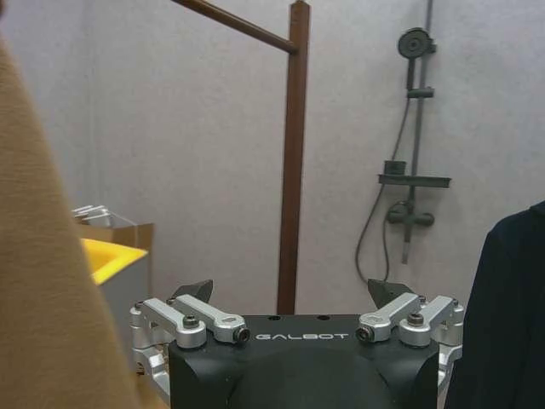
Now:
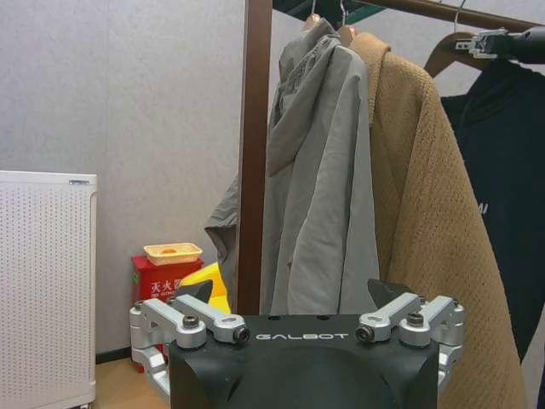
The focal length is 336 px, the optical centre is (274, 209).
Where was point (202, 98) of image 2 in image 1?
[33, 75]
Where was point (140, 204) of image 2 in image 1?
out of view
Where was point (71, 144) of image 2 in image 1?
out of view
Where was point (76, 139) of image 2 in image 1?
out of view
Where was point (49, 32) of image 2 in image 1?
out of view
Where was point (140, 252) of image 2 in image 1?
out of view
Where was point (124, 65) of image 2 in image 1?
out of view
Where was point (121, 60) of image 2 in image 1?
out of view
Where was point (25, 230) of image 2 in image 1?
out of view
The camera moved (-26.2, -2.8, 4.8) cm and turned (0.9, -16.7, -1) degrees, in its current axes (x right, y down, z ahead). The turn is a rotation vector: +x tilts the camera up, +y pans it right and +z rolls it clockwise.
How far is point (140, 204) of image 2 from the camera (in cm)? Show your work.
Same point in image 1: out of view, so can't triangulate
Depth by eye ≈ 185.2 cm
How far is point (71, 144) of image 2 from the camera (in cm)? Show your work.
Same point in image 1: out of view, so can't triangulate
Depth by eye ≈ 162.6 cm
